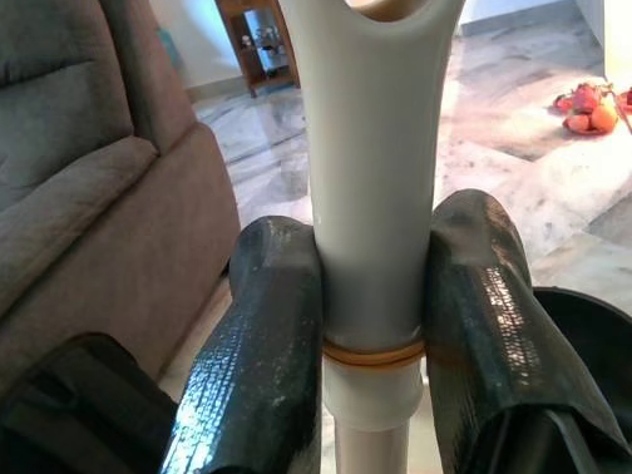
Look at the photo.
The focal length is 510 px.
What's the depth of the cream dustpan handle at (x=370, y=164) in this frame? [centimeters] Return JSON.
Answer:
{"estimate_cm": 7.5}
Need to know the nearer one: the surface at (x=73, y=408) or the surface at (x=143, y=54). Return JSON.
Answer:
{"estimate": "surface at (x=73, y=408)"}
Please tell me whether the surface at (x=411, y=40) or the surface at (x=78, y=320) is farther from the camera. Return JSON.
Answer:
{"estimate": "surface at (x=78, y=320)"}
Between the surface at (x=10, y=299) and the surface at (x=373, y=439), which is further from where the shot was taken? Return JSON.
Answer:
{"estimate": "surface at (x=10, y=299)"}
How far does the camera sit from the surface at (x=60, y=292)? [centimeters] Return JSON.
Answer:
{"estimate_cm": 90.3}
